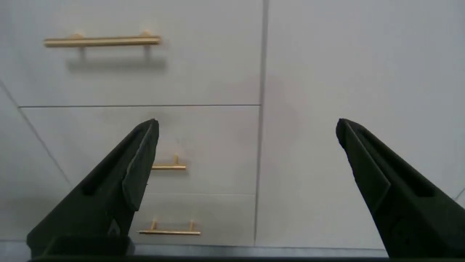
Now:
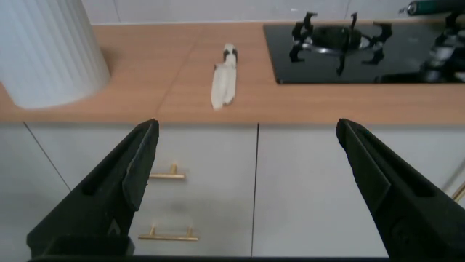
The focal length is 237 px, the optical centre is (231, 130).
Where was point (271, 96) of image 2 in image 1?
out of view
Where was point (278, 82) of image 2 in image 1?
out of view
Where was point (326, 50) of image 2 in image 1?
out of view
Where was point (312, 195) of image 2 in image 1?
[338, 106]
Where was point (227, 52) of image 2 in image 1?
out of view
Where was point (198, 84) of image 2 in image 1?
out of view
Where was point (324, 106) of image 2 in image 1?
out of view
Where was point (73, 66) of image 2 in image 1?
out of view
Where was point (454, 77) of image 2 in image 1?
out of view
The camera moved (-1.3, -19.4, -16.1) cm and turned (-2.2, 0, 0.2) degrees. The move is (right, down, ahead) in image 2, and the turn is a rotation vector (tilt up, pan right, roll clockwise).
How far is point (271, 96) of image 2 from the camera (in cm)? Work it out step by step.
In image 1: out of view, so can't triangulate
Depth ≈ 39.1 cm
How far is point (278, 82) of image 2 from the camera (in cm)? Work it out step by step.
In image 1: out of view, so can't triangulate
Depth ≈ 42.1 cm
